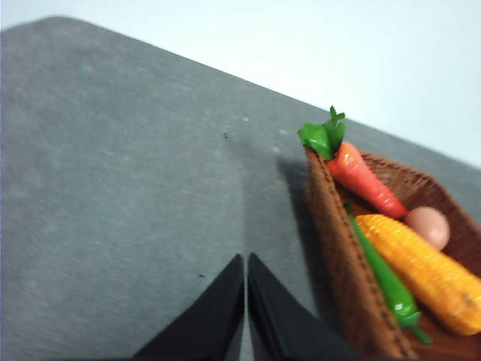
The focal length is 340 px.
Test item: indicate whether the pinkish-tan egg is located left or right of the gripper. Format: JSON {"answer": "right"}
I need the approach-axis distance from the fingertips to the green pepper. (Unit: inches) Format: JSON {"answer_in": 4.9}
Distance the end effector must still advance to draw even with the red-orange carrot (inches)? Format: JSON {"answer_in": 10.3}
